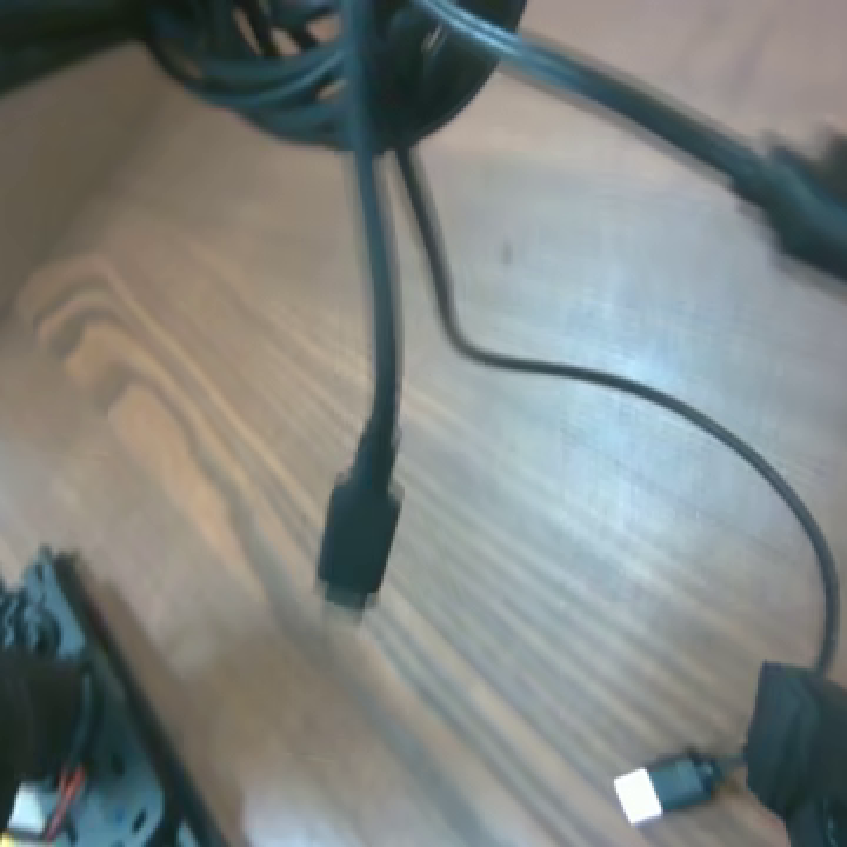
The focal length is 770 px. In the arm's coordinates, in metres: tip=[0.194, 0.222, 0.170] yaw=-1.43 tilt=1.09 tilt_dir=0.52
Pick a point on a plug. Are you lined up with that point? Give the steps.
Plug: pixel (669, 787)
Where the gripper would land if it went straight down: (761, 803)
Gap right in the image: about -0.024 m
Gap up in the image: about 0.004 m
Image right, in the arm's axes = (cos(yaw), sin(yaw)) = (cos(-1.43), sin(-1.43)) = (0.140, -0.990)
Image up, in the arm's axes = (-sin(yaw), cos(yaw)) = (0.990, 0.140)
Move = gap right * image right + gap up * image up = -0.024 * (0.140, -0.990) + 0.004 * (0.990, 0.140) = (0.001, 0.024) m
Target = tip + move = (0.194, 0.222) + (0.001, 0.024) = (0.195, 0.246) m
Length of the move = sqrt(0.001^2 + 0.024^2) = 0.024 m
Lined up (within 0.02 m)? 0.024 >= 0.02, so no
